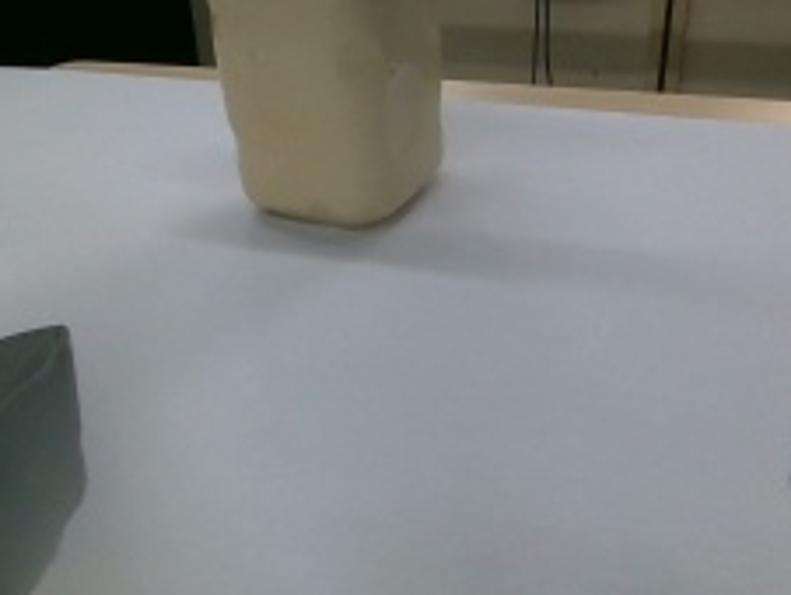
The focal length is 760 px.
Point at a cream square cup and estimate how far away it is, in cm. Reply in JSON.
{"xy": [323, 36], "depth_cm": 29.1}
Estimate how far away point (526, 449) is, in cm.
21.7
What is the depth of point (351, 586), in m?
0.185
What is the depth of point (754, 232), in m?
0.308
